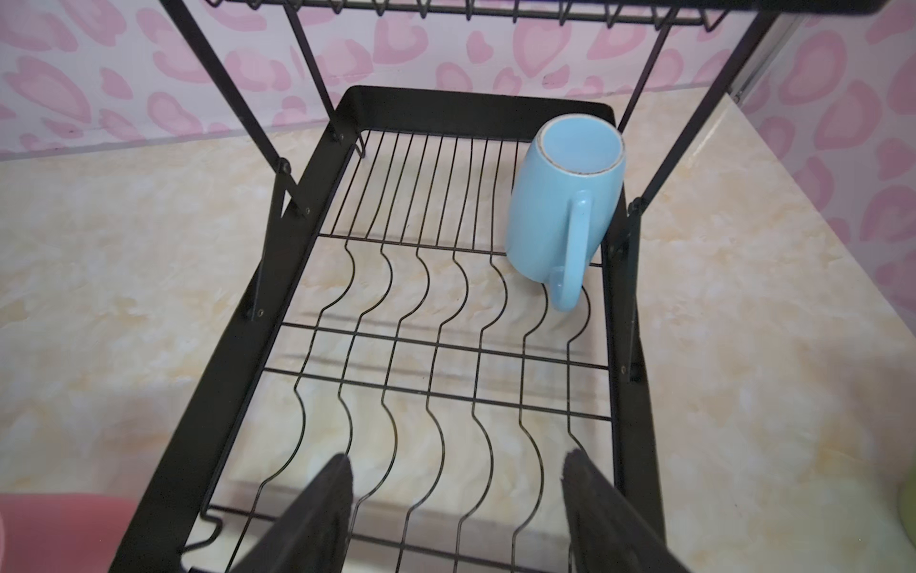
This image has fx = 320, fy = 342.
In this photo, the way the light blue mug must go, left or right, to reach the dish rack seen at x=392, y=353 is left.
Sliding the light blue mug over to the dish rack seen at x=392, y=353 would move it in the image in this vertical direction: down.
